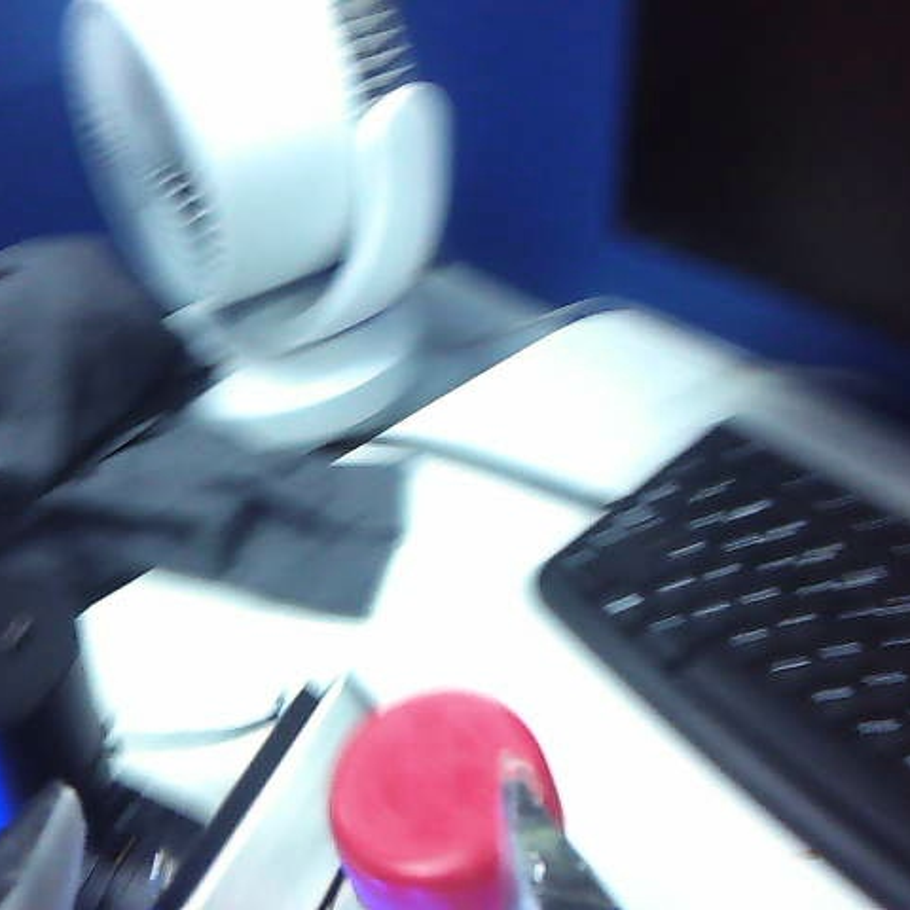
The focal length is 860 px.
Measuring the gap starting at the gripper and ending at the white desk fan @ 253,190, which direction would the ruler point, from the camera's view, left or right?
left

If a hand at the photo's centre reaches for the keyboard @ 793,647, does it go left or right?
right

